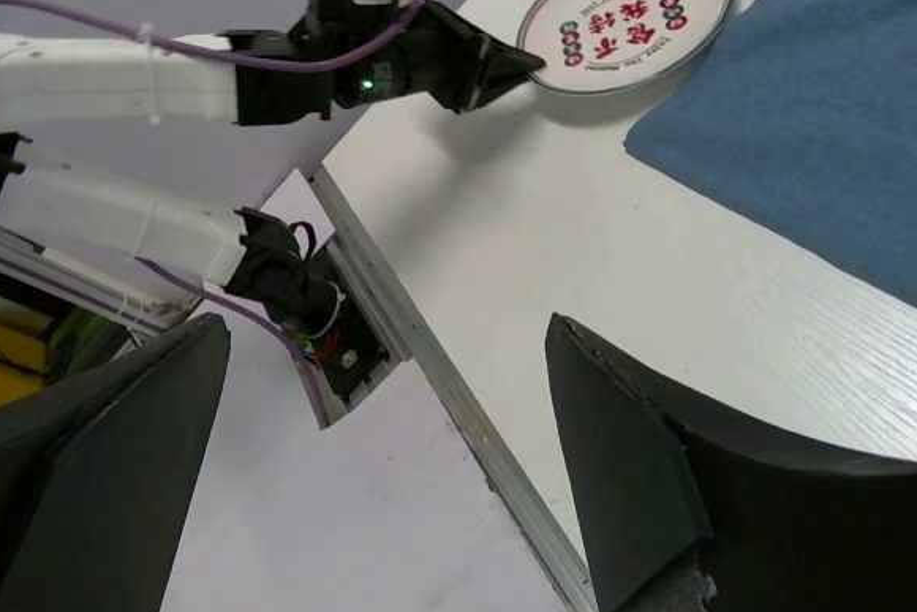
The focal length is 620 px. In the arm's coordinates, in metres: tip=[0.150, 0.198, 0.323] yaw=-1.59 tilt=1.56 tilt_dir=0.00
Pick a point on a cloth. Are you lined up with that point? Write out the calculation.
Cloth: pixel (794, 128)
Going straight down, the gripper lands at: (747, 559)
Offset right in the image ≈ 0.117 m
Offset up in the image ≈ 0.266 m
Image right, in the arm's axes = (cos(yaw), sin(yaw)) = (cos(-1.59), sin(-1.59)) = (-0.019, -1.000)
Image up, in the arm's axes = (-sin(yaw), cos(yaw)) = (1.000, -0.019)
Move = offset right × image right + offset up × image up = 0.117 × (-0.019, -1.000) + 0.266 × (1.000, -0.019) = (0.264, -0.122) m
Goal = tip + move = (0.150, 0.198) + (0.264, -0.122) = (0.414, 0.076) m
Length of the move = √(0.264² + (-0.122)²) = 0.291 m
Lined up (within 0.02 m)? 0.291 ≥ 0.02, so no
